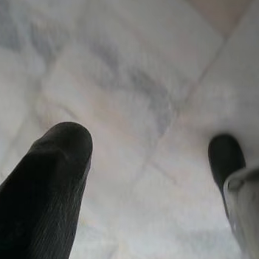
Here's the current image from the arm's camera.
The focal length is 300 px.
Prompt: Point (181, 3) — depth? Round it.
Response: 0.57 m

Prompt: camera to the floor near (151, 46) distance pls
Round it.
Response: 0.59 m

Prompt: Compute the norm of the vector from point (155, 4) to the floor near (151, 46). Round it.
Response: 0.08 m

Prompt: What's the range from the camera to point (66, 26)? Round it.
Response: 0.62 m

